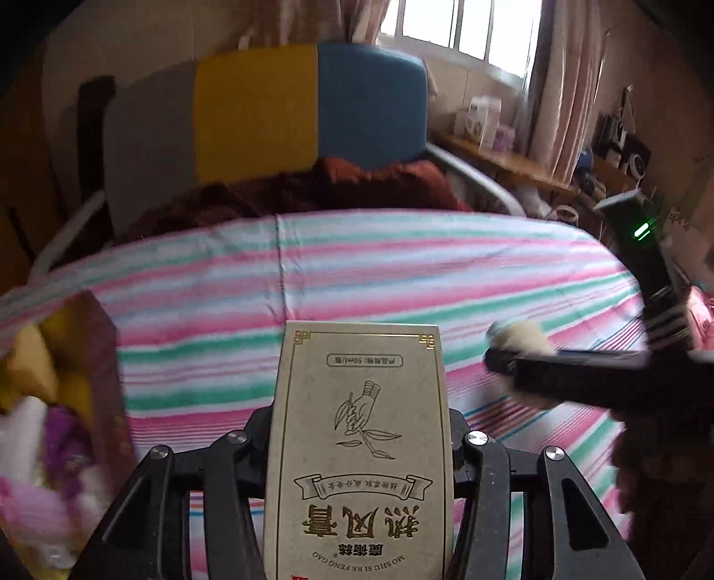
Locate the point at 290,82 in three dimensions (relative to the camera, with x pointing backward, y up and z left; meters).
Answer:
(-0.577, 0.675, 0.189)

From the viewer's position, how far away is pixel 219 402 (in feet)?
0.552

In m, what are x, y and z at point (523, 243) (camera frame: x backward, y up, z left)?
(-0.377, 0.112, -0.275)

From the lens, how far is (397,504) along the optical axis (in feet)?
0.196

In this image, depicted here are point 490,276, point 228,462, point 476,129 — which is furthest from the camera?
point 476,129

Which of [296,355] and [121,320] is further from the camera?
[121,320]

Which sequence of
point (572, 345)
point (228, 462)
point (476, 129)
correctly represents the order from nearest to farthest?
1. point (228, 462)
2. point (572, 345)
3. point (476, 129)

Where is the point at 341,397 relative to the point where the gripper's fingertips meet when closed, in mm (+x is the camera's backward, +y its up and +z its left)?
(49, 9, 4)

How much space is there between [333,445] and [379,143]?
2.938 ft

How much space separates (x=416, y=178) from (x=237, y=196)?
365mm

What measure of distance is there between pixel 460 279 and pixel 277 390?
0.261 m

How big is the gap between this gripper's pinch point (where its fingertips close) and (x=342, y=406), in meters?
0.052

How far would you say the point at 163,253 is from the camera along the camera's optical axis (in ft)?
0.926

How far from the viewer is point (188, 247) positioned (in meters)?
0.292

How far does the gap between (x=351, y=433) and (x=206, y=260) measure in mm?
276

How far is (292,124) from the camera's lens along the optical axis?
654 millimetres

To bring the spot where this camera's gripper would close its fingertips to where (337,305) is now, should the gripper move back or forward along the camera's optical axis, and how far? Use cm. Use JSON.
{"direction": "forward", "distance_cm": 11.4}

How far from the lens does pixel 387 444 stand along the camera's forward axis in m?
0.072

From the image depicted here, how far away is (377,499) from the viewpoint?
6.1 cm

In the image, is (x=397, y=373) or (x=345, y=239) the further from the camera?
(x=345, y=239)

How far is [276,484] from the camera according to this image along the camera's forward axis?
62mm

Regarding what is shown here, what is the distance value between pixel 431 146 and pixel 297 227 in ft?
2.568

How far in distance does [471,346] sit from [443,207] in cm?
29.0

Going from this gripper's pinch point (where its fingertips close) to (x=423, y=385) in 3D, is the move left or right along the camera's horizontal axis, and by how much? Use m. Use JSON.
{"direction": "right", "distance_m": 0.022}

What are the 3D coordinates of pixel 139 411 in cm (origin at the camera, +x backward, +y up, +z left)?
(-15.0, -7.5, 16.3)

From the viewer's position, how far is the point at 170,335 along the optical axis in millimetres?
201
